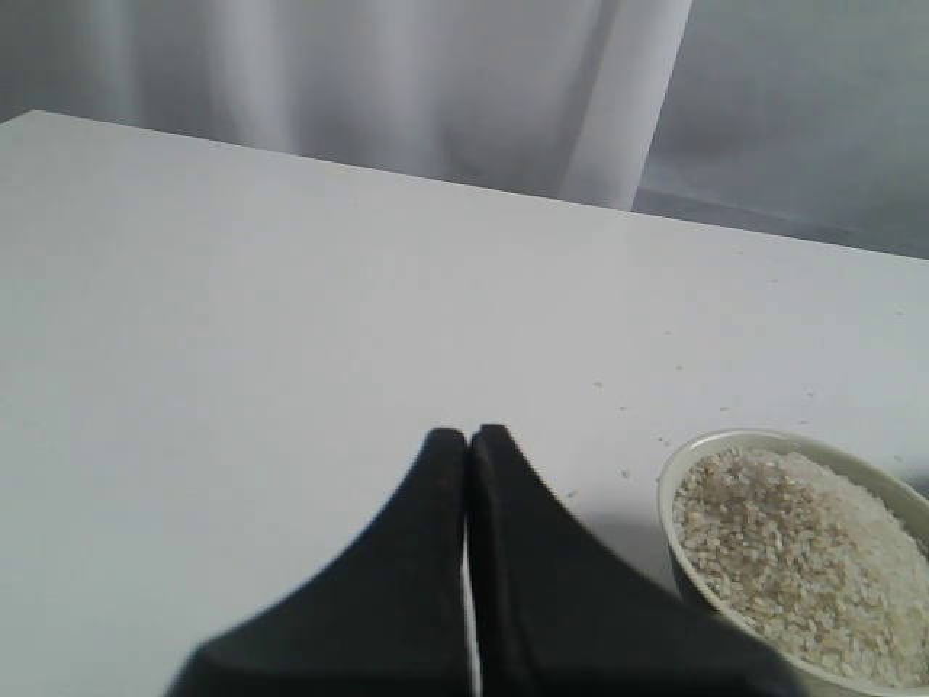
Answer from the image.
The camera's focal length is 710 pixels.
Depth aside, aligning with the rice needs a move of 12.6 centimetres to the right and 10.9 centimetres down.
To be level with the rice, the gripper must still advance 13.1 centimetres.
